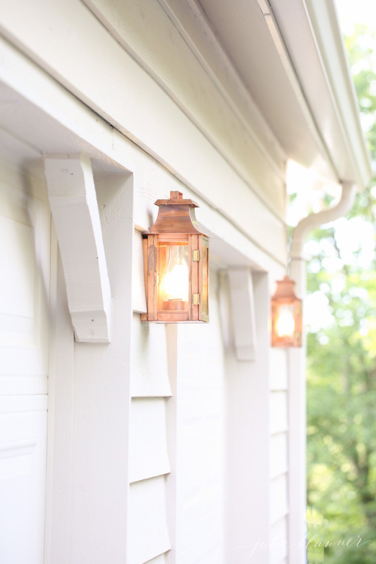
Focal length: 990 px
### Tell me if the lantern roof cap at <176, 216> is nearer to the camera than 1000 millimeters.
No.

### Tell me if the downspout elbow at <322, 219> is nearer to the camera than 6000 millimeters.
Yes.

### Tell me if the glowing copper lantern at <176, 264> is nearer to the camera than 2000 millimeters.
No.

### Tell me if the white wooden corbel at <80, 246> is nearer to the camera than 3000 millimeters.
Yes.

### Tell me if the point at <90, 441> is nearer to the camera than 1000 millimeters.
No.

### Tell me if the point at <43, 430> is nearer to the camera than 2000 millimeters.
No.

